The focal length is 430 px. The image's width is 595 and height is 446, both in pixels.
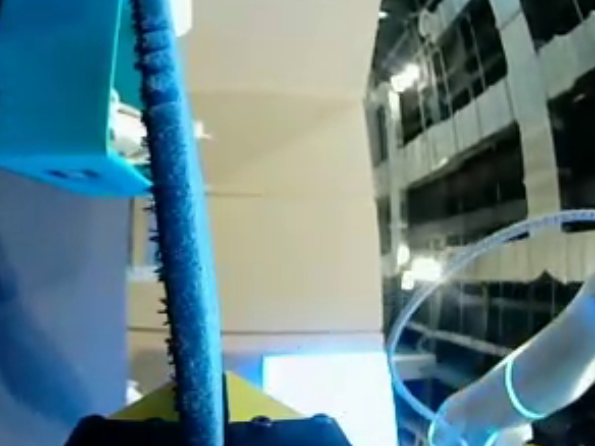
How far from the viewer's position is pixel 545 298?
4.183m

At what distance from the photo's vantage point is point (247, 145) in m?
2.673

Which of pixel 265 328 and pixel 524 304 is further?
pixel 524 304

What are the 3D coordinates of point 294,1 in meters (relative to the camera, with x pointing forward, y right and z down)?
(2.299, 0.028, -1.294)

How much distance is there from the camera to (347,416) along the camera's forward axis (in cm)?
192.6

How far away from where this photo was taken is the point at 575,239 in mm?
3716

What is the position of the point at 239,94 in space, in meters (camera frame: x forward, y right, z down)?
(2.773, -0.371, -0.856)

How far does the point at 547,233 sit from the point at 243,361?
3562 mm

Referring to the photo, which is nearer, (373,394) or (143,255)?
(143,255)

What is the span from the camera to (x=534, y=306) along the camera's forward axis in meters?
4.312

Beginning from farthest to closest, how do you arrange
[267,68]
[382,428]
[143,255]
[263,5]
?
[267,68]
[263,5]
[382,428]
[143,255]

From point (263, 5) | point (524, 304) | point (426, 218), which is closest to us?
point (263, 5)

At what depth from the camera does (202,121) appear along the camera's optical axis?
267.3 cm

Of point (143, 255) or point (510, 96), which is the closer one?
point (143, 255)

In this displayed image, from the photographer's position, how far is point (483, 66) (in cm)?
494.5

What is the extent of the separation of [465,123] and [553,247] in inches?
83.05

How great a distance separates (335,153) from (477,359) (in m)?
3.890

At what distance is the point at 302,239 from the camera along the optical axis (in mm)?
2543

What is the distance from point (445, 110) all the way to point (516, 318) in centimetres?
293.6

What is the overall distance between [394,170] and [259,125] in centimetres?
420.6

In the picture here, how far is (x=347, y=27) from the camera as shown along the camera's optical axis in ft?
8.067

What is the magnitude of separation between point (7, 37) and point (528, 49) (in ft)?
16.828

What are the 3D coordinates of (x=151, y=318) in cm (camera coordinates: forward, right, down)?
(226.2, -79.6, 54.2)
